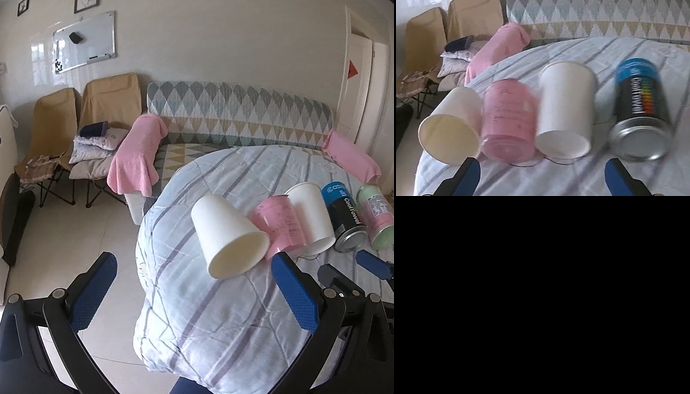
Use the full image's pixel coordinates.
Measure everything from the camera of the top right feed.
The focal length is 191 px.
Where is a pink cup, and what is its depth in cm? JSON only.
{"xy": [509, 124], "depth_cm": 16.9}
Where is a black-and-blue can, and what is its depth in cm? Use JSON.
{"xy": [640, 116], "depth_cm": 13.8}
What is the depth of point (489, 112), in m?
0.178
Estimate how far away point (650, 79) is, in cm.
16.9
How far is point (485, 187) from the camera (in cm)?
17.4
